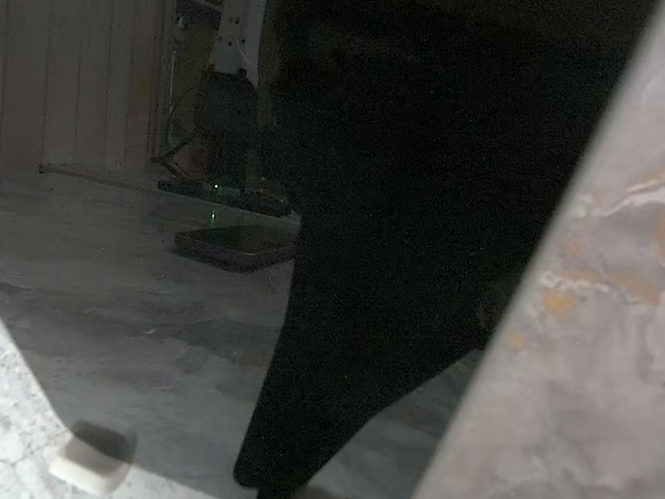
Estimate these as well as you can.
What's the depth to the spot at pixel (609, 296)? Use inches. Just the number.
4.5

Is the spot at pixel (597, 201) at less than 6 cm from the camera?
No

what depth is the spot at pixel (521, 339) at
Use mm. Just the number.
112

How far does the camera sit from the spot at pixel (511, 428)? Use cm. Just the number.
10.8

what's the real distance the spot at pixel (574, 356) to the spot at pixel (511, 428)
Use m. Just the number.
0.020

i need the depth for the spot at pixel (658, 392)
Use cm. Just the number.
10.9

